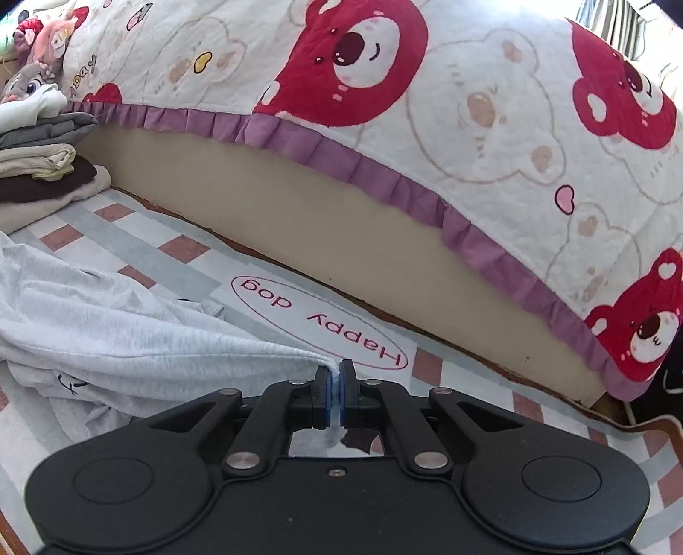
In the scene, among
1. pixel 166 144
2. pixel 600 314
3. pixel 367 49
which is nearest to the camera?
pixel 367 49

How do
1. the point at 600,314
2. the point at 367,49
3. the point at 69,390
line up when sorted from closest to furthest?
the point at 69,390
the point at 367,49
the point at 600,314

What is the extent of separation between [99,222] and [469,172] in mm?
613

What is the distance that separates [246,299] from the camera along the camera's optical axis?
42.8cm

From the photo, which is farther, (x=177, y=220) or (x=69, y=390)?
(x=177, y=220)

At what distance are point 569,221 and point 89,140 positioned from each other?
0.964 meters

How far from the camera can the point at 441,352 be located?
0.462m

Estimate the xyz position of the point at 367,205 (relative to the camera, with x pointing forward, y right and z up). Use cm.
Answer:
(42.6, 4.5, 12.4)

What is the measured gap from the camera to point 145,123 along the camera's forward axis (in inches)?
18.09

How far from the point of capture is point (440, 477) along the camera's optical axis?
0.170 ft

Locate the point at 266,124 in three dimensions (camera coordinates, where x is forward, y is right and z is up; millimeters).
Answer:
(352, -87, 214)

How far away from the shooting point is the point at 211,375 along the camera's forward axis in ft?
0.513

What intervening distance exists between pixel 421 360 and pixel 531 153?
321 mm

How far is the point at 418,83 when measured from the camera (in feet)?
1.072

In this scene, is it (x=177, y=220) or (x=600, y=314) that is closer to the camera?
(x=600, y=314)

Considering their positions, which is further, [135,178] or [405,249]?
[135,178]

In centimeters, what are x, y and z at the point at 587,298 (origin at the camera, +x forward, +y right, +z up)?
(36.0, 37.1, -0.5)

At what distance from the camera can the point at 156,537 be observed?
33 millimetres

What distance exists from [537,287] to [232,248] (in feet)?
1.555

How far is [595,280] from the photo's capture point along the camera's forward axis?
34.5 cm

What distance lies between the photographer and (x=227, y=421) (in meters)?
0.077

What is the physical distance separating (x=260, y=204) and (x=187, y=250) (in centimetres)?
14.1

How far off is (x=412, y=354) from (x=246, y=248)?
1.051 ft
